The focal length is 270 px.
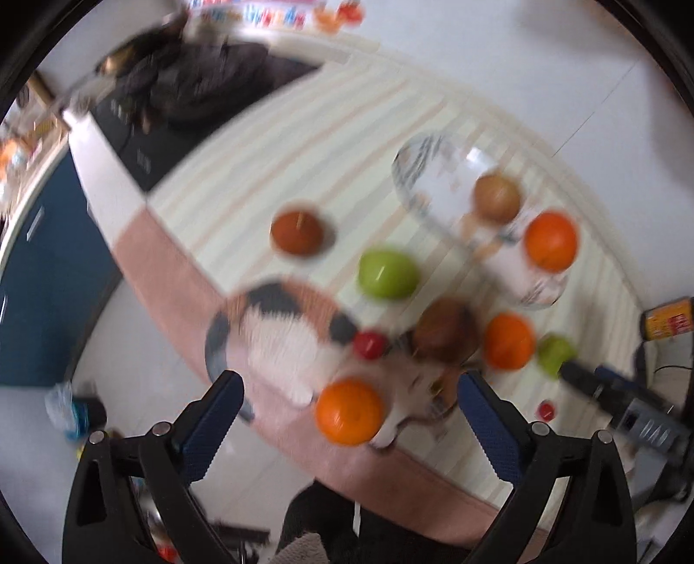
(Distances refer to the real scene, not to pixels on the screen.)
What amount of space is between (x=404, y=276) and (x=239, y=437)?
41.30 inches

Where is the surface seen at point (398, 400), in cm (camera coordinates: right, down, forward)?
(5.1, 10.9, 25.6)

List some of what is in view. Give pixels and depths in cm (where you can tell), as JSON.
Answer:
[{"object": "yellow-labelled bottle", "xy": [668, 323]}, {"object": "small orange", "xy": [349, 411], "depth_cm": 20.8}, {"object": "cat-shaped mat", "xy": [278, 339], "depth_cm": 26.4}]

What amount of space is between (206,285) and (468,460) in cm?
36.3

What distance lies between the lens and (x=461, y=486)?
0.233m

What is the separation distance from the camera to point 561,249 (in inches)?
9.11

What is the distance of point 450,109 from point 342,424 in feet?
1.632

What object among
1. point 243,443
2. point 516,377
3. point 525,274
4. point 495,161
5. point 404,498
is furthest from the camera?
point 243,443

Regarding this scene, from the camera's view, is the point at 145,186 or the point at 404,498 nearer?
the point at 404,498

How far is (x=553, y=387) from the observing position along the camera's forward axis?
0.264m

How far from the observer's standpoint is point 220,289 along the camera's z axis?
0.273 metres

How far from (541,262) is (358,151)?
275mm

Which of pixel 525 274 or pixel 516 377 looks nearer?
pixel 516 377

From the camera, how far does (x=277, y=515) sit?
0.848 m

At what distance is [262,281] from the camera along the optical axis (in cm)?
27.7

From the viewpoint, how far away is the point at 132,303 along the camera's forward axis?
39.95 inches

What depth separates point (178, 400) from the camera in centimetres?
93.7

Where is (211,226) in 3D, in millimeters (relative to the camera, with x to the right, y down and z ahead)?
(-169, -84, 289)
